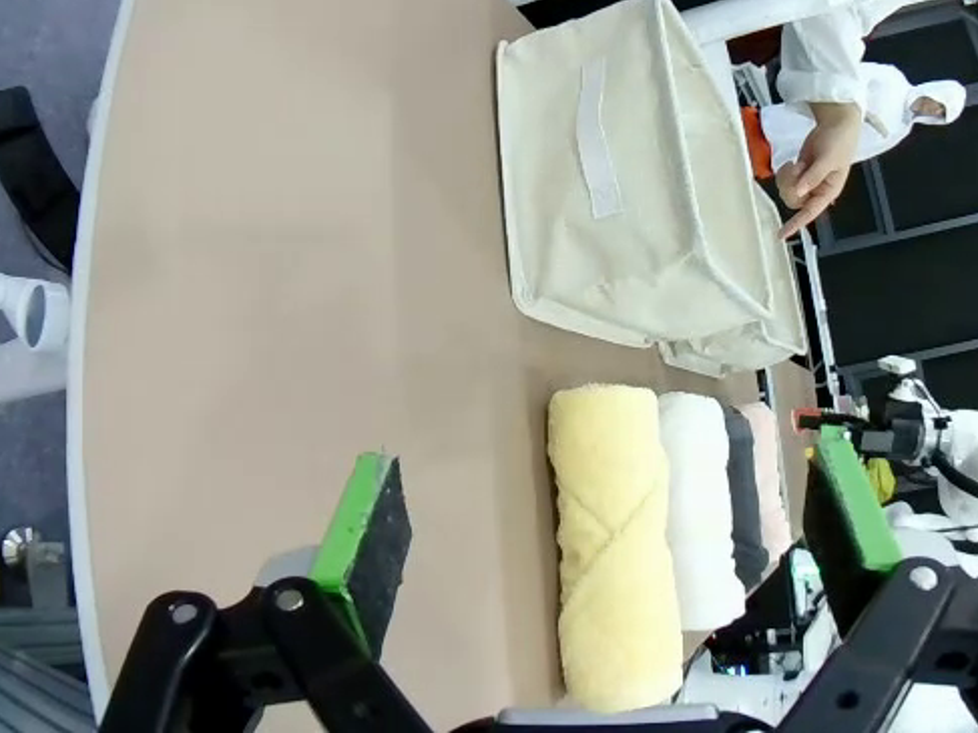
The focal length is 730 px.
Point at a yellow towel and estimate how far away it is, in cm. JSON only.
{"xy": [621, 623], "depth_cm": 42.0}
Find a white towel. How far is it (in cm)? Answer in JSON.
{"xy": [691, 426], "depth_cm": 61.0}
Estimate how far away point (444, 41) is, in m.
0.48
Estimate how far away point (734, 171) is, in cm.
73.9
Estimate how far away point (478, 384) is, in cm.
42.6
